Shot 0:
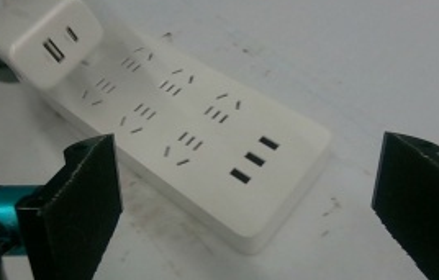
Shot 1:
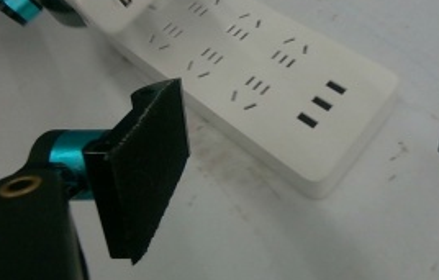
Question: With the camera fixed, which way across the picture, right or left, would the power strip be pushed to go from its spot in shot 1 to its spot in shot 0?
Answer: left

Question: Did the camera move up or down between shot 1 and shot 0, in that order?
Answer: up

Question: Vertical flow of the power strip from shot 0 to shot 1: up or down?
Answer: up

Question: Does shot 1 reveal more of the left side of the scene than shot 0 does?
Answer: yes

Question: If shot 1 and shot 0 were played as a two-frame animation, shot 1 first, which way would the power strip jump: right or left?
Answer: left

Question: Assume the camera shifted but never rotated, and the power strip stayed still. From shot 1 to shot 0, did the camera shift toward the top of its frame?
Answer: yes

